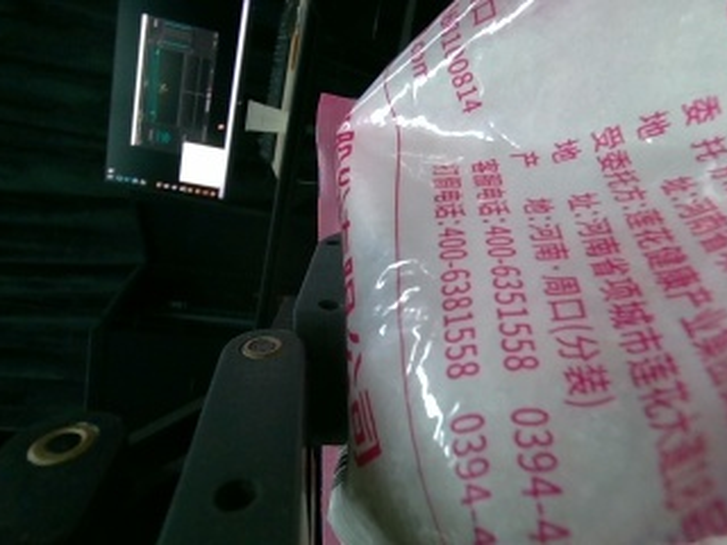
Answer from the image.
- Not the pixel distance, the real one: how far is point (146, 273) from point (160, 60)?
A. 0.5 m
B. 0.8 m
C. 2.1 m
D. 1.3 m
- B.
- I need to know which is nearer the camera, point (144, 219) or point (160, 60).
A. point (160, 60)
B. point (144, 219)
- A.
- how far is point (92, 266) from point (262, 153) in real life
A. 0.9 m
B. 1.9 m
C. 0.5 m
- A.
